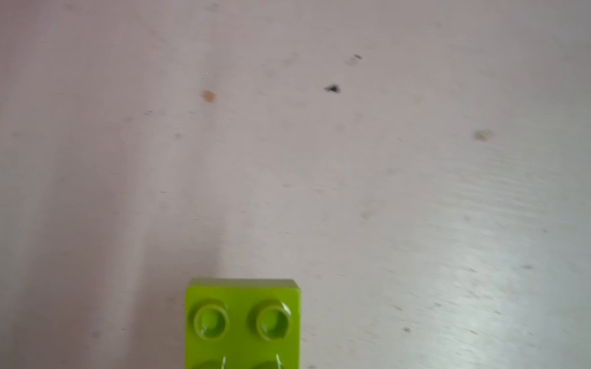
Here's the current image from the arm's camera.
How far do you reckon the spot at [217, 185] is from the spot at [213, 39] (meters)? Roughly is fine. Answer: 0.08 m.
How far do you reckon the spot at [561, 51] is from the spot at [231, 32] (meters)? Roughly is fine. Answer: 0.16 m.
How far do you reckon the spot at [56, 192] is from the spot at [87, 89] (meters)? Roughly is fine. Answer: 0.06 m.
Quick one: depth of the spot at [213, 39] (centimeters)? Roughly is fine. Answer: 19 cm.
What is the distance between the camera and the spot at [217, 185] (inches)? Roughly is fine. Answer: 7 in.
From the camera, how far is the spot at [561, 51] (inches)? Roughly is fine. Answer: 7 in.
